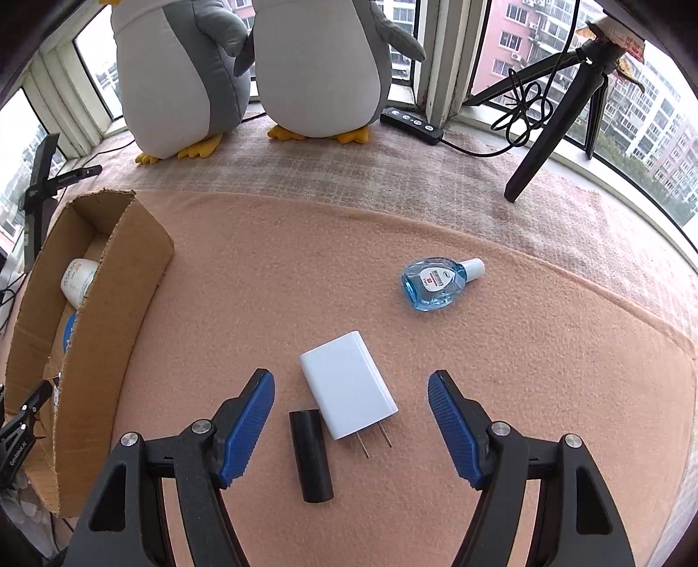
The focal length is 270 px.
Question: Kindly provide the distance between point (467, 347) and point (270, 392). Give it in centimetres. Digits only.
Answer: 11.4

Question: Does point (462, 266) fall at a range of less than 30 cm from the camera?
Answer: Yes.

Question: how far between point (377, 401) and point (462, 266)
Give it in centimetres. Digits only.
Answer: 9.6

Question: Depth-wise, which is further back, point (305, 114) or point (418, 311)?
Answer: point (305, 114)

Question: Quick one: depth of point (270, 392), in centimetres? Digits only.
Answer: 10.8

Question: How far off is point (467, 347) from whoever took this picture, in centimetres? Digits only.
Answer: 15.1

